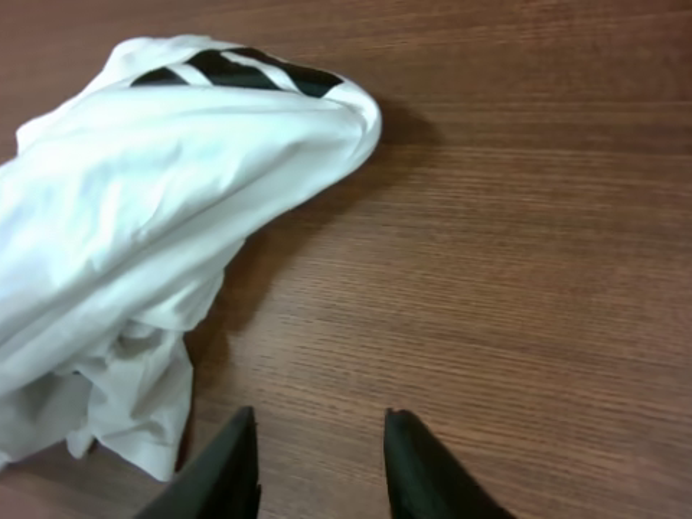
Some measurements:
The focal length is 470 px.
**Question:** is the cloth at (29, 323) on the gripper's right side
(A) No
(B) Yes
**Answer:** A

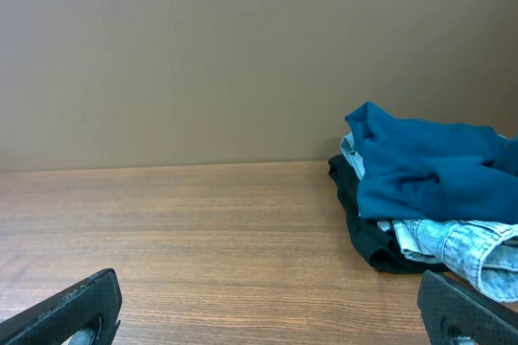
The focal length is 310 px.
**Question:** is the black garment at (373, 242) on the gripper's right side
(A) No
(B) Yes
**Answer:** B

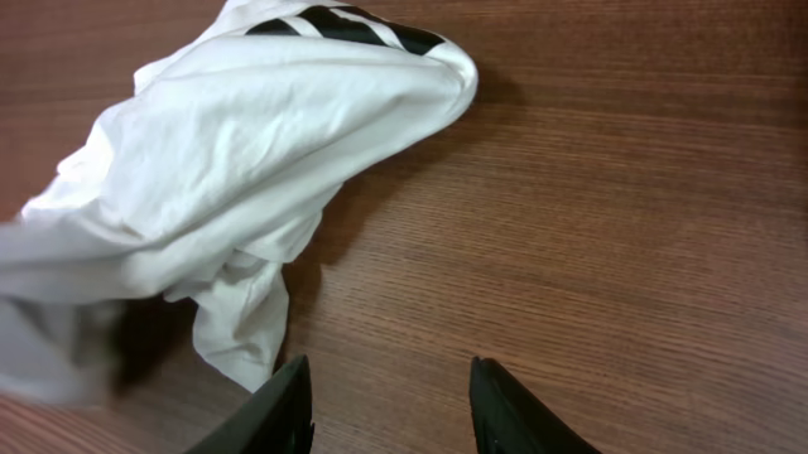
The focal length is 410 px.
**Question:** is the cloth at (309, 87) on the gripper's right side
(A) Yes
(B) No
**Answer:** B

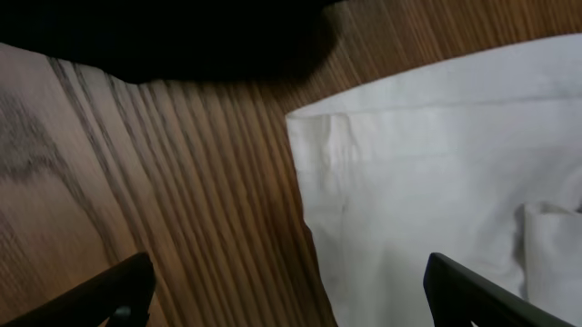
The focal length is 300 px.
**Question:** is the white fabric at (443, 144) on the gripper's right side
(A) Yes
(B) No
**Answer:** A

